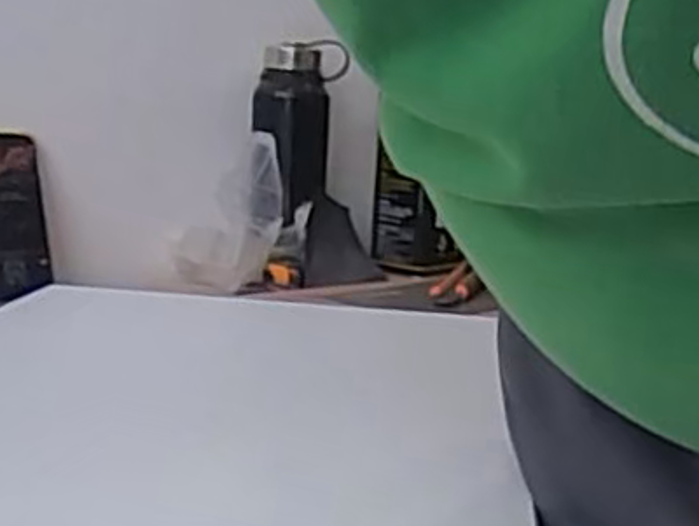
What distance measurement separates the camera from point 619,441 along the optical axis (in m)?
0.447

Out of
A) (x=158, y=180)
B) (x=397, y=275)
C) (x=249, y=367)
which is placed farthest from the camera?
(x=397, y=275)

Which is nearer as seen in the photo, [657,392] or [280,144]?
[657,392]

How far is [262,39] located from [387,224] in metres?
0.265

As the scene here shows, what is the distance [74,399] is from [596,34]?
0.679 meters

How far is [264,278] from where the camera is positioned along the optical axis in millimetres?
1143

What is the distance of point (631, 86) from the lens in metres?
0.205

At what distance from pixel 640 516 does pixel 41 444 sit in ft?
1.588

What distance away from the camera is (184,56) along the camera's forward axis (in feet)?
3.681

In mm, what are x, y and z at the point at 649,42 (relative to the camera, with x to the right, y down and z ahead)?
(54, -40, 196)

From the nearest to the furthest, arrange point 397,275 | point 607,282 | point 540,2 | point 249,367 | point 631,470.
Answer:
point 540,2 < point 607,282 < point 631,470 < point 249,367 < point 397,275

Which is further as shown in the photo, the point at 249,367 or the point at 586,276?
the point at 249,367

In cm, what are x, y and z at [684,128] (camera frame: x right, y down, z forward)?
(6.4, -2.6, 20.8)

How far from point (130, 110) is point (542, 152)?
907mm

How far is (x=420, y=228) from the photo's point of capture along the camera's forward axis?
1.276m

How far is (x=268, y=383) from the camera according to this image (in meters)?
0.933

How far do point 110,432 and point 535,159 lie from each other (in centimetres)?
64.6

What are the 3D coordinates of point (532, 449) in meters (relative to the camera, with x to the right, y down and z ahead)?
(0.083, 0.084, 0.487)

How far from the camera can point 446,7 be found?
240 millimetres

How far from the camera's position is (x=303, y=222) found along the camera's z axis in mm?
1165

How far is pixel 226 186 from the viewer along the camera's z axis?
1138mm

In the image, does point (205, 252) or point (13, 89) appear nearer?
point (13, 89)

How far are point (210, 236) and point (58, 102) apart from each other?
20.1 cm
